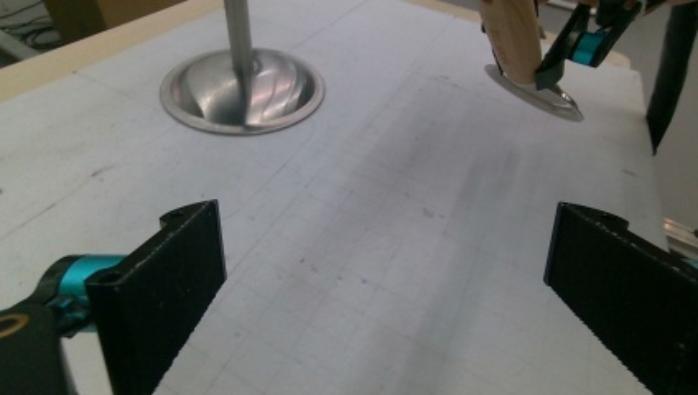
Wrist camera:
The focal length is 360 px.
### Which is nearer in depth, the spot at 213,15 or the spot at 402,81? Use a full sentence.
In the depth comparison of the spot at 213,15 and the spot at 402,81, the closer one is the spot at 402,81.

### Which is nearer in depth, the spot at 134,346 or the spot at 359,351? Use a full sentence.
In the depth comparison of the spot at 134,346 and the spot at 359,351, the closer one is the spot at 134,346.

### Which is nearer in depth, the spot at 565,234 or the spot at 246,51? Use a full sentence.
In the depth comparison of the spot at 565,234 and the spot at 246,51, the closer one is the spot at 565,234.

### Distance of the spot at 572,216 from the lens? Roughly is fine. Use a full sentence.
The camera is separated from the spot at 572,216 by 9 cm.

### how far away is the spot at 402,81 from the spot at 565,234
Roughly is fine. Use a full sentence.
The distance of the spot at 565,234 from the spot at 402,81 is about 31 cm.

